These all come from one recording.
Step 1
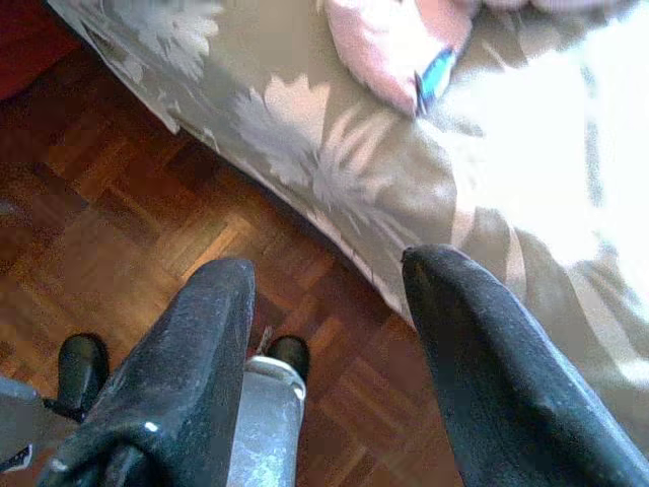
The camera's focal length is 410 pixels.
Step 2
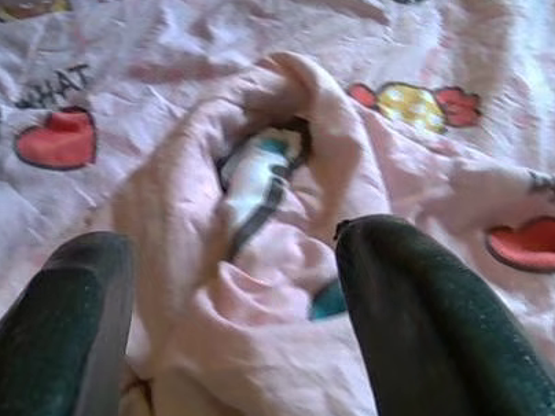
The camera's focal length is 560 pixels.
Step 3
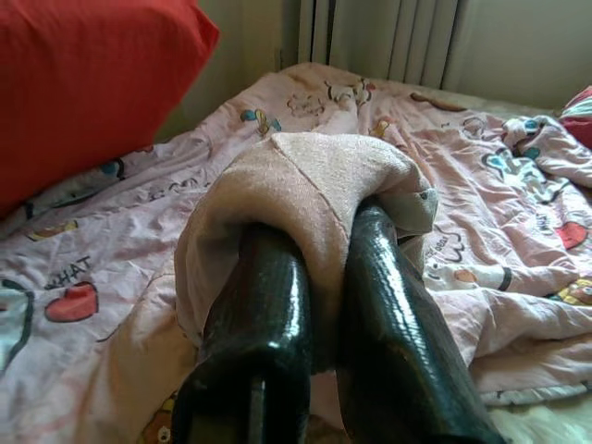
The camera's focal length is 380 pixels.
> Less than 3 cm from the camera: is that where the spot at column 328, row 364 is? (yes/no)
No
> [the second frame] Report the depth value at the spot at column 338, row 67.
~50.8 cm
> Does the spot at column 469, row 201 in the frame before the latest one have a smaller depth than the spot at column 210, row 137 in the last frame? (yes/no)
Yes
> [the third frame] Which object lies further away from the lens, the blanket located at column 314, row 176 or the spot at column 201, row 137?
The spot at column 201, row 137
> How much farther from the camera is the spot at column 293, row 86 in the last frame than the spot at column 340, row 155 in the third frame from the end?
85.1 cm
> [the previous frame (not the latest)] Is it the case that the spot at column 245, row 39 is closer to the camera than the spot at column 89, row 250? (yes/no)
No
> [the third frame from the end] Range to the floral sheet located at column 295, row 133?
~30.8 cm
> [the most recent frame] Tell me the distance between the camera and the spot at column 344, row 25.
~132.6 cm
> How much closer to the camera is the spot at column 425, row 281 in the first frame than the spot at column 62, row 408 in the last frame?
25.6 cm
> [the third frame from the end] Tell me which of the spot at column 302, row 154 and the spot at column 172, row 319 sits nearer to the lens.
The spot at column 172, row 319
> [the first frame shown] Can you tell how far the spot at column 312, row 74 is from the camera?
~28.0 cm
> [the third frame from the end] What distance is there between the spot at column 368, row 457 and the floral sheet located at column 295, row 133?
~56.5 cm
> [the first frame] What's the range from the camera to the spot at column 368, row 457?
~65.7 cm
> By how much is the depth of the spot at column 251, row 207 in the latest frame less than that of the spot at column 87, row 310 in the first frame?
59.8 cm
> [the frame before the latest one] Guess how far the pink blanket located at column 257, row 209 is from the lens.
~29.8 cm
